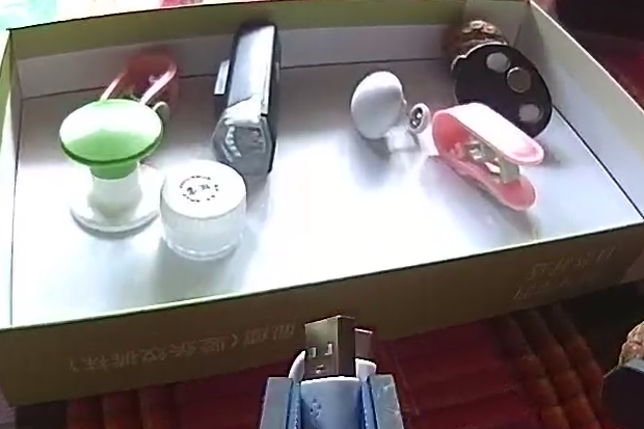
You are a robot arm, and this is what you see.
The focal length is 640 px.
> If a cover slid in from the right edge of the image, would the pink clip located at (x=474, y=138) be hidden after or before the white cap located at (x=203, y=194)?
A: after
B: before
B
> Say someone nudges the white cap located at (x=203, y=194) straight away from the middle of the picture. Would it slide left or right?
A: right
B: left
B
> If the pink clip were pushed to the right in the image, would it end up nearer the photo's centre?
A: yes
B: no
B
